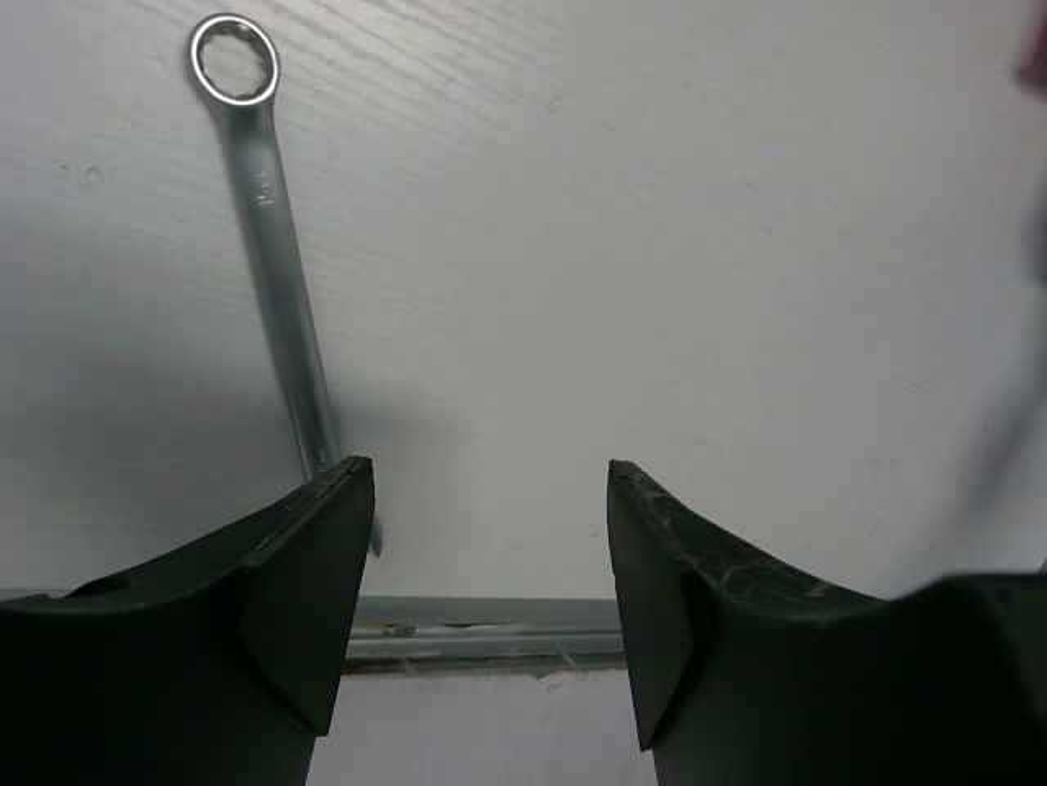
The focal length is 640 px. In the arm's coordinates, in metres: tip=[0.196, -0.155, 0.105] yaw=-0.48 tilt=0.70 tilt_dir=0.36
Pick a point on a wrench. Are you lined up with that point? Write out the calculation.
Wrench: pixel (246, 123)
Where the gripper would land, going straight down: (365, 359)
Error right in the picture: about -0.029 m
Error up in the picture: about 0.076 m
Picture right, in the arm's axes = (cos(yaw), sin(yaw)) = (cos(-0.48), sin(-0.48)) = (0.887, -0.462)
Picture up, in the arm's axes = (-sin(yaw), cos(yaw)) = (0.462, 0.887)
Move = error right * picture right + error up * picture up = -0.029 * (0.887, -0.462) + 0.076 * (0.462, 0.887) = (0.009, 0.081) m
New position = tip + move = (0.196, -0.155) + (0.009, 0.081) = (0.205, -0.074) m
Distance to move = sqrt(0.009^2 + 0.081^2) = 0.081 m
Lined up (within 0.02 m)? 0.081 >= 0.02, so no
